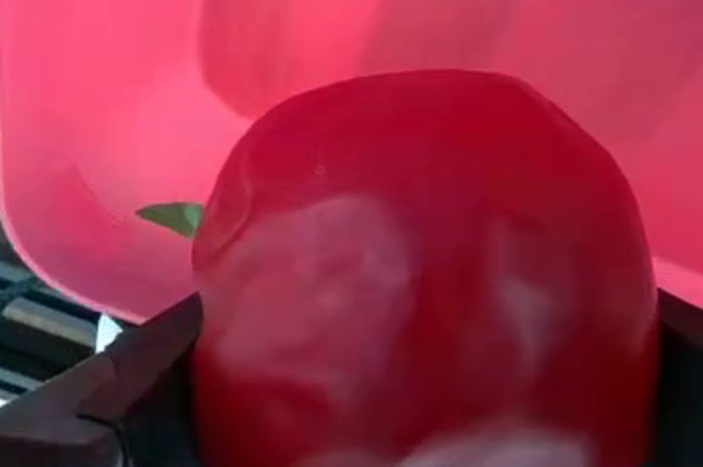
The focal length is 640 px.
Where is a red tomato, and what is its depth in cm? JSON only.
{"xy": [427, 352], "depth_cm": 6.8}
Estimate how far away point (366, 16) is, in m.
0.152
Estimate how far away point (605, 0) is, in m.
0.142
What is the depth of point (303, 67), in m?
0.161
